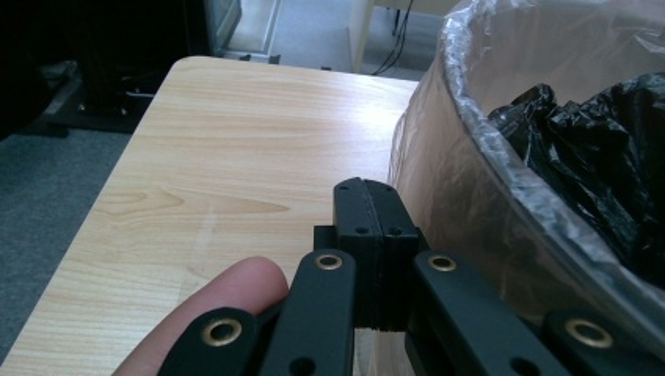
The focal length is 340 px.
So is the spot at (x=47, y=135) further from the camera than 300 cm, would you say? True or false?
false
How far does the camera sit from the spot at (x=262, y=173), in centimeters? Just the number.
26.1
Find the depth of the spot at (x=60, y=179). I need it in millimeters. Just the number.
1022
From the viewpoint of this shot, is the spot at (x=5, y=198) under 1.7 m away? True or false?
true
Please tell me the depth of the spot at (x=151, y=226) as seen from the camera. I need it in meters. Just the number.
0.217
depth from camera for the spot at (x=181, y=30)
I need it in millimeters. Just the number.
1080
